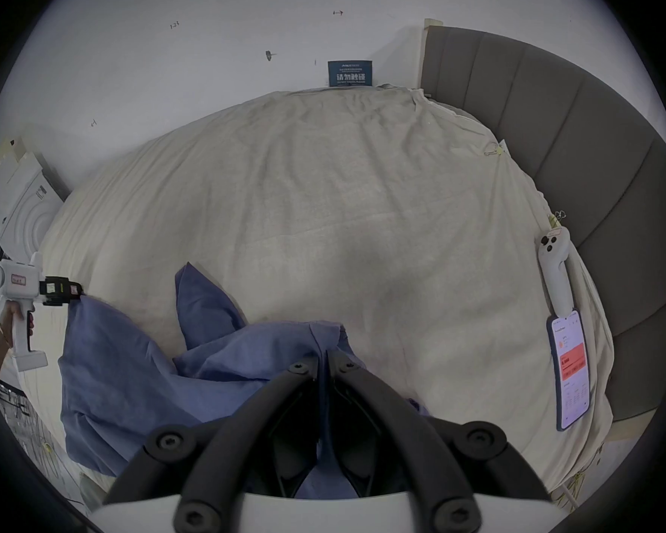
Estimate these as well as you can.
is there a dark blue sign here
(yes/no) Yes.
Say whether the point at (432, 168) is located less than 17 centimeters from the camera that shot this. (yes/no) No.
